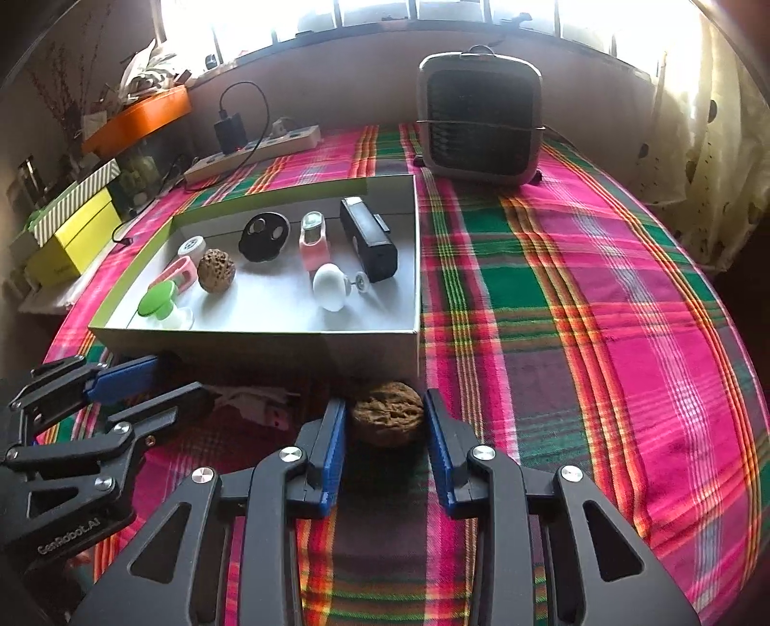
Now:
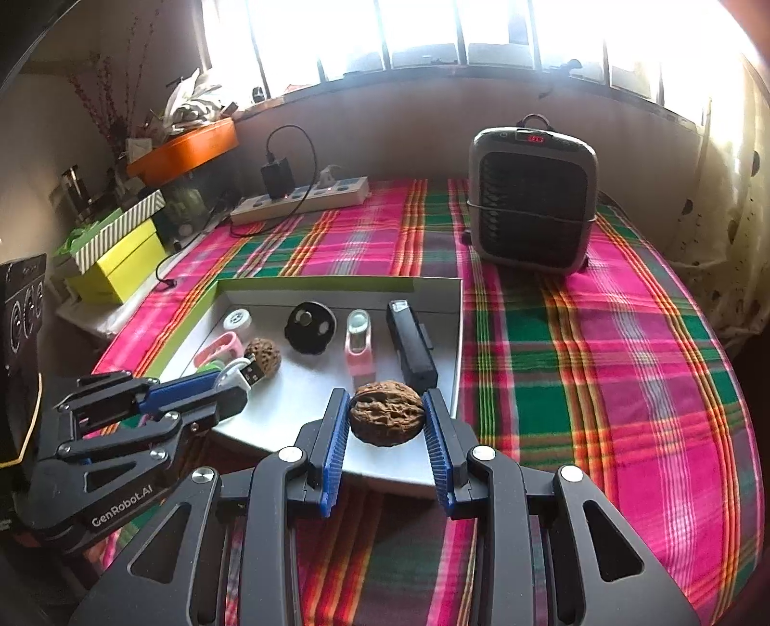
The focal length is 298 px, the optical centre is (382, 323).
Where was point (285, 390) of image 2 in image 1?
[239, 294]
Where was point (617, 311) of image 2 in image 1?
[576, 213]
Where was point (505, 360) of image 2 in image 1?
[466, 248]
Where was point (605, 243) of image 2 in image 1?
[559, 167]
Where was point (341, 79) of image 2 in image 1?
[293, 39]
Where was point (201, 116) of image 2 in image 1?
[155, 83]
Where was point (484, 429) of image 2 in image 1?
[454, 305]
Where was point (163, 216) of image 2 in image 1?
[118, 187]
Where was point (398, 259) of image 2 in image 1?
hidden
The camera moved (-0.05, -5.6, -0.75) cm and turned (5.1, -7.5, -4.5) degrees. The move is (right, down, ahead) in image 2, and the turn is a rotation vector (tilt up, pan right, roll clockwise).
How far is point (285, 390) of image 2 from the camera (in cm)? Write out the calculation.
Same point in image 1: (239, 294)
Lens distortion: too large to triangulate
Depth by eye ≈ 20.7 cm
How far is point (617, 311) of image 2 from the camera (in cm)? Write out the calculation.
Same point in image 1: (576, 213)
Lens distortion: too large to triangulate
Depth by eye ≈ 20.8 cm
